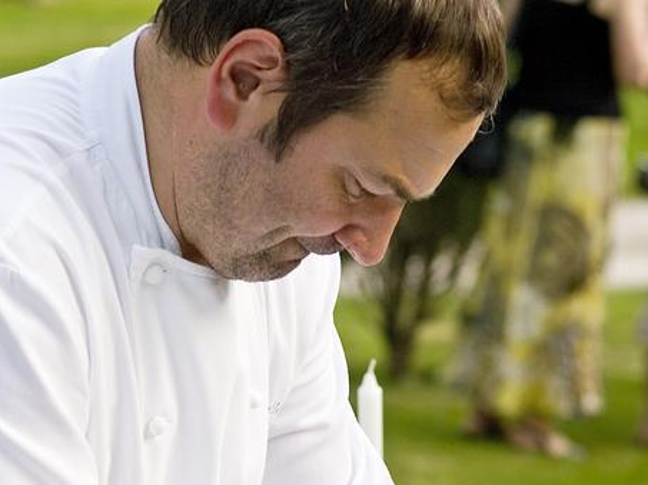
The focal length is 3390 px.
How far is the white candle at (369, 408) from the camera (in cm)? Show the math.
Endpoints: (372, 358), (372, 446)
Actual size ≈ 9.8 cm
Size in the image = 446 − 358 = 88 px
Depth = focal length × actual size / size in the image = 3390 × 9.8 / 88 = 377.5 cm
